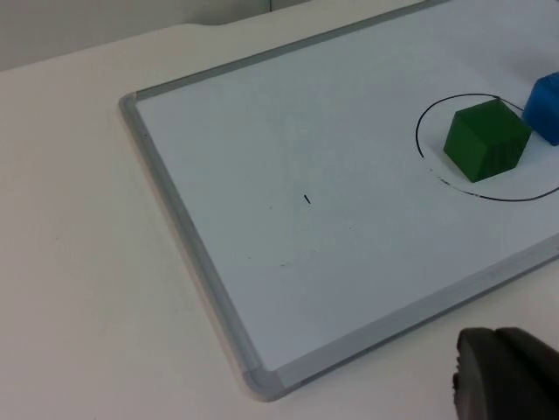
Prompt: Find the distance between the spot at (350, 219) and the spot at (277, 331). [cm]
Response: Just about 12.9 centimeters.

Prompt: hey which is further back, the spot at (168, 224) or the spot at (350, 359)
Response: the spot at (168, 224)

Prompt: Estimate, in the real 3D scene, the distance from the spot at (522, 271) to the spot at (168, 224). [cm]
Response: The distance is about 31.0 centimeters.

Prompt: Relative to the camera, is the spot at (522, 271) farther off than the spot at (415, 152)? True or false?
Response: False.

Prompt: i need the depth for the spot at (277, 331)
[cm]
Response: Roughly 41.8 centimeters from the viewpoint.

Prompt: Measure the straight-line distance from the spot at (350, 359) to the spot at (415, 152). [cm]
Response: Close to 23.2 centimeters.

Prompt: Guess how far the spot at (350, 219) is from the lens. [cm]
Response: 48.6 centimeters or so.

